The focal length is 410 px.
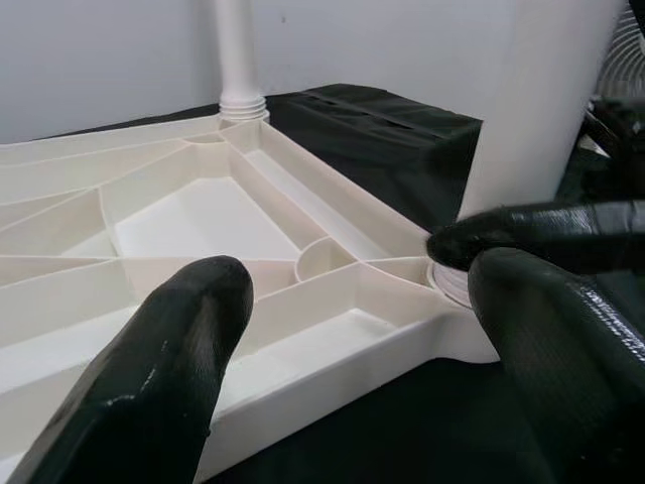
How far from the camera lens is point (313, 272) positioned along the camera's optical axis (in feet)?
0.73

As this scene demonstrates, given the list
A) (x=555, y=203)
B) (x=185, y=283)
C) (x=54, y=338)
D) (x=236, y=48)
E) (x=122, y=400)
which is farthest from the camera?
(x=236, y=48)

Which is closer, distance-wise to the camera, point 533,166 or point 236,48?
point 533,166

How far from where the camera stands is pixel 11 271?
0.19m

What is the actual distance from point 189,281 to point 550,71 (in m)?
0.13

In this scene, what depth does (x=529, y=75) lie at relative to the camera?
0.451 ft

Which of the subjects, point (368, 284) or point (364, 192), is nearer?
point (368, 284)

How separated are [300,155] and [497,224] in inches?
8.75

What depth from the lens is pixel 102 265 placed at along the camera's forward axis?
19.2 cm

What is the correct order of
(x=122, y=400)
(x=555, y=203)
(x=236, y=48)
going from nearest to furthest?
(x=122, y=400), (x=555, y=203), (x=236, y=48)

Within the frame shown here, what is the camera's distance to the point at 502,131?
0.490 feet

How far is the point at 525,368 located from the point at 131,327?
0.235ft

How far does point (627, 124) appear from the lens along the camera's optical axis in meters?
0.15

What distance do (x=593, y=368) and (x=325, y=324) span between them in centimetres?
15.1

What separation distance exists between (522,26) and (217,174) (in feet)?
0.88

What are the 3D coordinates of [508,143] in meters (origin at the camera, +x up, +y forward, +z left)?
(0.035, 0.149, -0.066)

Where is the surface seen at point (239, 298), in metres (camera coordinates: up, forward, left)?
(-0.013, 0.092, 0.020)

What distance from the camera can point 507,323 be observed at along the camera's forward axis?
3.34 inches

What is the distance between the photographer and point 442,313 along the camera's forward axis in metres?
0.18

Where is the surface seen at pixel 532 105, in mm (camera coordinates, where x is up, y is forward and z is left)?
(47, 140, -70)

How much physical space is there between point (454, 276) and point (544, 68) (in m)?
0.09

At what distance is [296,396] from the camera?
0.15 metres

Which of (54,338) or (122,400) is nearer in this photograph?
(122,400)
